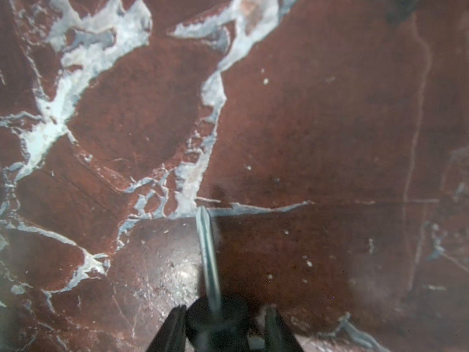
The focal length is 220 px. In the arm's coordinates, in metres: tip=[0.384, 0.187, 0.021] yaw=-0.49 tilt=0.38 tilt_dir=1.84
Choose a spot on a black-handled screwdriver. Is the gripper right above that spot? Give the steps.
Black-handled screwdriver: pixel (209, 258)
Where the gripper would land: (224, 319)
Error right in the image: about -0.006 m
Error up in the image: about 0.028 m
Image right, in the arm's axes = (cos(yaw), sin(yaw)) = (cos(-0.49), sin(-0.49)) = (0.882, -0.471)
Image up, in the arm's axes = (-sin(yaw), cos(yaw)) = (0.471, 0.882)
Move = error right * image right + error up * image up = -0.006 * (0.882, -0.471) + 0.028 * (0.471, 0.882) = (0.008, 0.028) m
New position = tip + move = (0.384, 0.187) + (0.008, 0.028) = (0.392, 0.215) m
Distance to move = sqrt(0.008^2 + 0.028^2) = 0.029 m
Lined up (within 0.02 m)? 0.029 >= 0.02, so no
